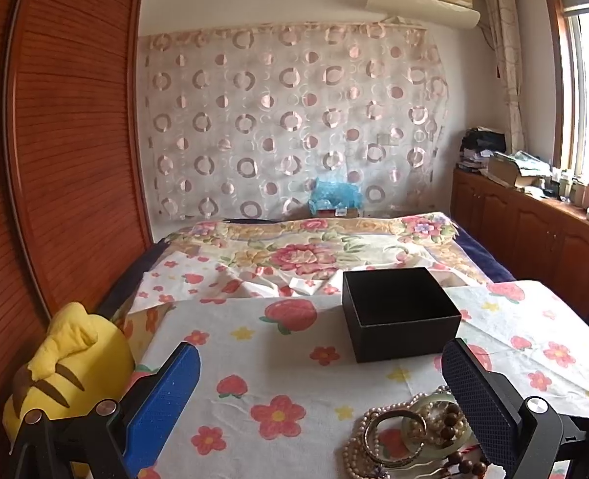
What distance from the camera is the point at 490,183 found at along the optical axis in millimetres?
1715

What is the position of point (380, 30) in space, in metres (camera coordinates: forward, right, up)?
(1.782, 0.593, 1.571)

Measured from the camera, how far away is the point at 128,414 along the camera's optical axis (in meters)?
0.064

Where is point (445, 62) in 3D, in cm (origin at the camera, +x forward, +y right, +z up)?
(186.3, 114.8, 142.7)

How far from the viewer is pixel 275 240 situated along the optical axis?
1433 millimetres

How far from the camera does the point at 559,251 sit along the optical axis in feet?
3.611

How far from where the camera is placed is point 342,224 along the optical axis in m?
1.534

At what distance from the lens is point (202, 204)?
224.4cm

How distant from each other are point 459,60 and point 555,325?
2.375m

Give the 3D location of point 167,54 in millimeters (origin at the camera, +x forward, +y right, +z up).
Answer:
(1810, -978, 1397)

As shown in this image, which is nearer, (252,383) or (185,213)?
(252,383)

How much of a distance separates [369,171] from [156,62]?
1.857 meters

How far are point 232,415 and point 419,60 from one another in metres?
2.429

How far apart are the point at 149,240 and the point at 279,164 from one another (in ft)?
3.773

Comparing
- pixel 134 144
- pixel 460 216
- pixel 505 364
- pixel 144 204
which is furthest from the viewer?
pixel 460 216

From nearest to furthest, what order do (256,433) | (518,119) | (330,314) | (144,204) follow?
(256,433), (330,314), (144,204), (518,119)

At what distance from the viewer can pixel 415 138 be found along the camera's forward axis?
2062 mm

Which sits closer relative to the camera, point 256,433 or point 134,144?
point 256,433

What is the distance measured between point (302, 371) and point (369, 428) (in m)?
0.112

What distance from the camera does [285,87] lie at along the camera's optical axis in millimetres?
1962

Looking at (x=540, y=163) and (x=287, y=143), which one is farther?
(x=287, y=143)

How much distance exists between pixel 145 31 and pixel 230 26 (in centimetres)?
70.0

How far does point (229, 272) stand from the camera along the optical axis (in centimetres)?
98.0
